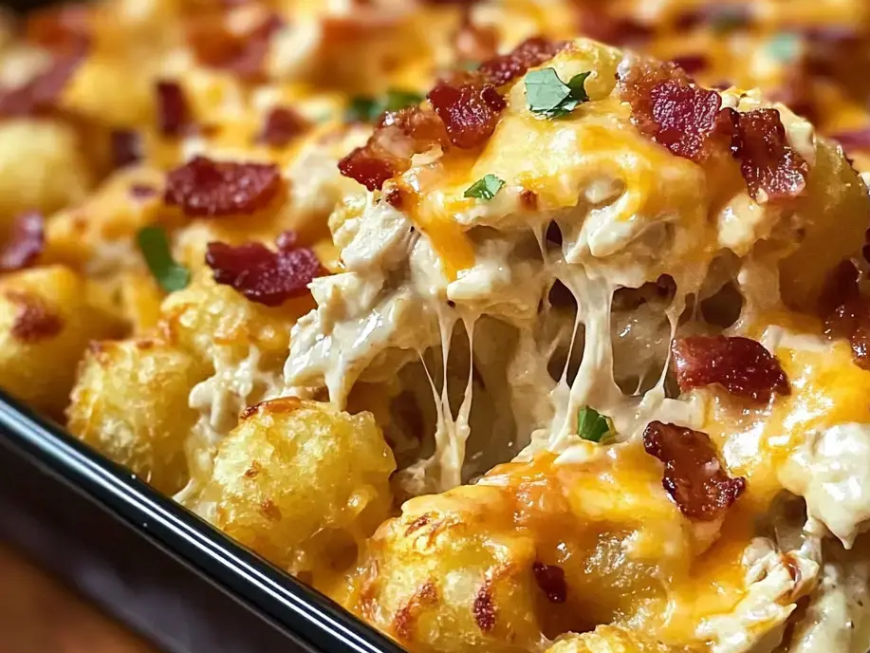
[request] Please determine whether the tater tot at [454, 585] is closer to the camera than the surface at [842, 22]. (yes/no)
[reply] yes
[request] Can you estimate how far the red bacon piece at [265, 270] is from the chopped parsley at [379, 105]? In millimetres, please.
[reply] 59 millimetres
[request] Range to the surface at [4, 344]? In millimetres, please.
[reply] 357 millimetres
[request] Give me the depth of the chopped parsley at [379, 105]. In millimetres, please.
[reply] 393 millimetres
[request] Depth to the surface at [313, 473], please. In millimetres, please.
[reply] 316 millimetres
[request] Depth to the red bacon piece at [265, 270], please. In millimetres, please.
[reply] 346 millimetres
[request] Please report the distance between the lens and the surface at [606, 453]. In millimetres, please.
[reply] 313 millimetres
